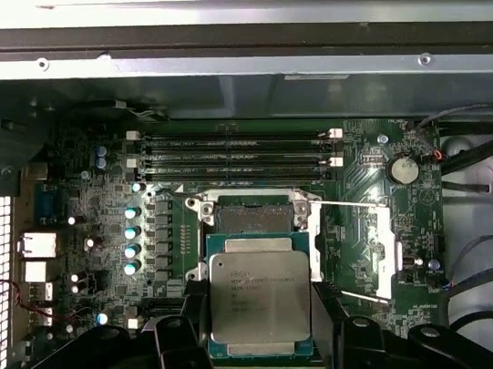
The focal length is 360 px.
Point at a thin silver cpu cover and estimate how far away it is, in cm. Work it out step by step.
Position in the image: (260, 289)
Endpoints: (259, 252), (261, 341)
Size in the image = √((261 - 259)² + (341 - 252)²) = 89 px
Actual size ≈ 3.7 cm
Distance = focal length × actual size / size in the image = 360 × 3.7 / 89 = 15.0 cm
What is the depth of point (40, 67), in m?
0.131
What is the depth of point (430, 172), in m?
0.274
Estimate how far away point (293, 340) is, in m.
0.151
